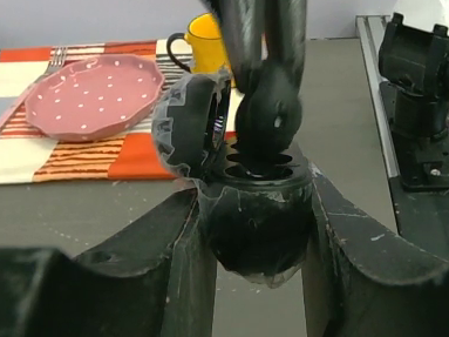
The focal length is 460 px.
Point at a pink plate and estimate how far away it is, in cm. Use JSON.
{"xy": [95, 95], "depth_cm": 66.9}
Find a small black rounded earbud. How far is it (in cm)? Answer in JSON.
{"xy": [272, 112], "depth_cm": 10.4}
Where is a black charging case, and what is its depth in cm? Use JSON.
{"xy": [256, 229], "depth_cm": 9.1}
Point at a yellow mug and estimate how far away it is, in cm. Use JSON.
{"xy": [201, 41], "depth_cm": 62.6}
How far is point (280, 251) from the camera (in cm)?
9.4
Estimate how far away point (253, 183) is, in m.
0.095
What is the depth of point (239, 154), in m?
0.107
